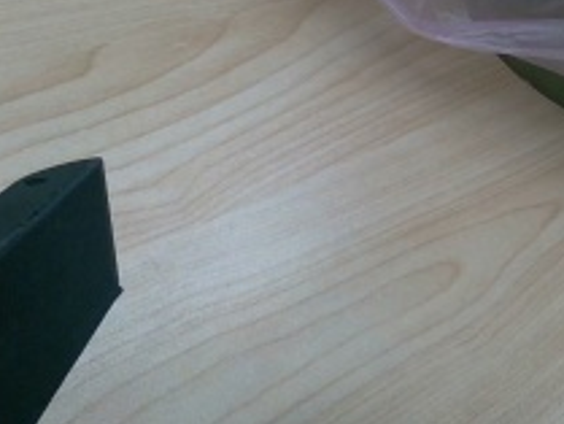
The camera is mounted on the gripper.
far object the point at (255, 136) vs the point at (287, 344):
point at (255, 136)
measured depth of the point at (452, 133) (cm):
20.2
the point at (93, 112) range from camera (cm):
18.7
